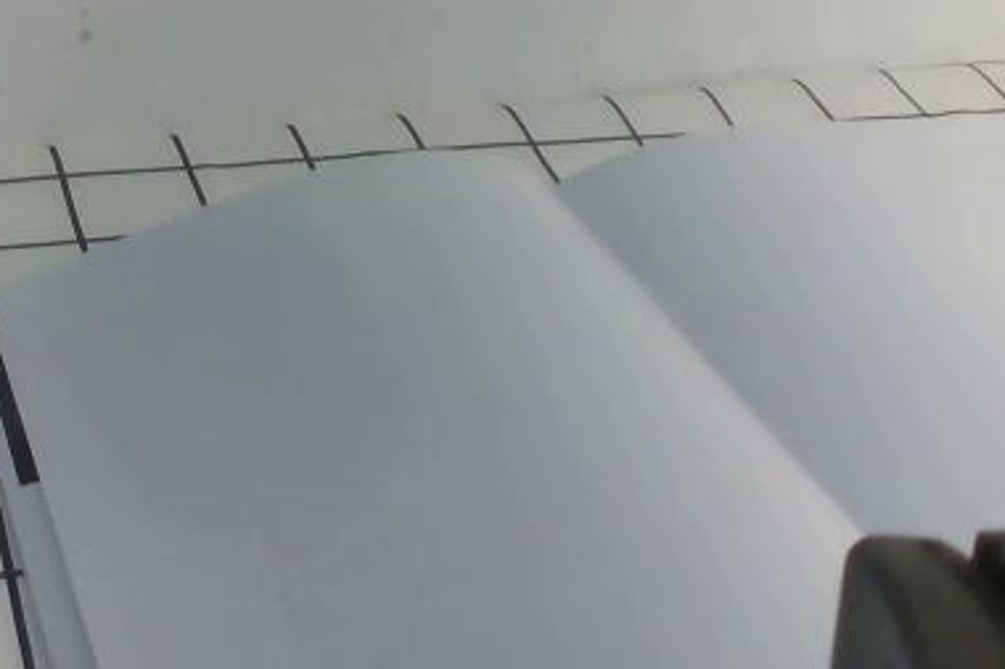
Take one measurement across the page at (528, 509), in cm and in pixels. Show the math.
Actual span ≈ 21.5 cm
Endpoints: (48, 509), (834, 509)
Apparent span = 834 − 48 = 786 px
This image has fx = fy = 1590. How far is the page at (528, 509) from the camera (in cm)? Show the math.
Depth = focal length × actual span / apparent span = 1590 × 21.5 / 786 = 43.5 cm
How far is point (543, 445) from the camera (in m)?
0.451
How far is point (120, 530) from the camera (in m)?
0.421
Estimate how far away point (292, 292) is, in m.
0.500
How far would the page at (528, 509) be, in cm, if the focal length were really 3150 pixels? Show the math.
Depth = focal length × actual span / apparent span = 3150 × 21.5 / 786 = 86.2 cm
